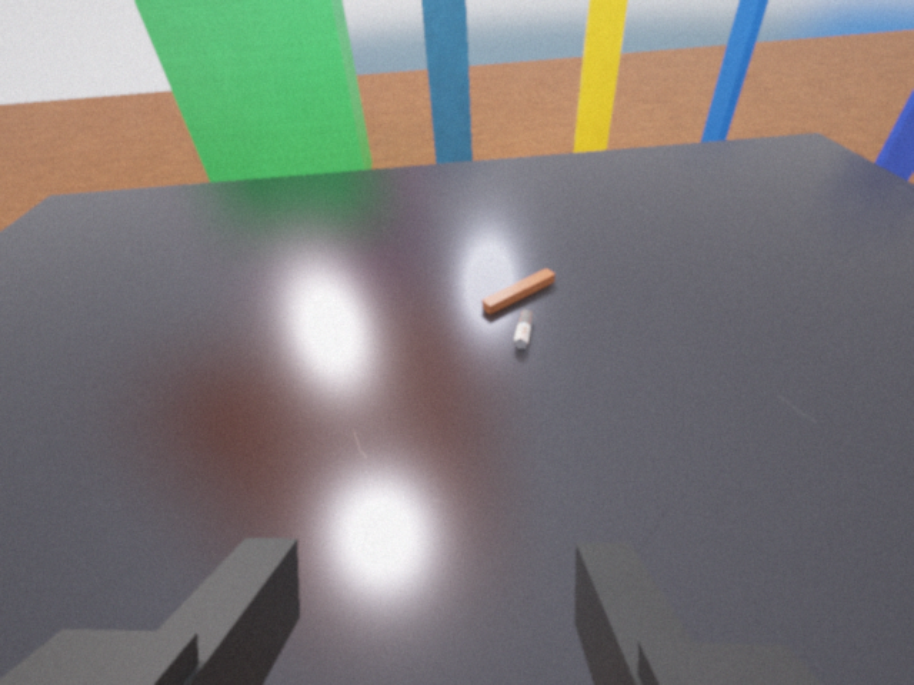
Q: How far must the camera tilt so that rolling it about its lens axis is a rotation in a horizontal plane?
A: 48 deg
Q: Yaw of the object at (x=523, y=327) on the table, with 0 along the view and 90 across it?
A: 17 deg
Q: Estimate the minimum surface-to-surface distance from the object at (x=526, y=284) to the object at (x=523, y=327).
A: 3 cm
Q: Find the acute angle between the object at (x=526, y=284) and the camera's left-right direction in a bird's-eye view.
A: 35 deg
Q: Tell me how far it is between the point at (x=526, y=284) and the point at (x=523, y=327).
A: 8 cm
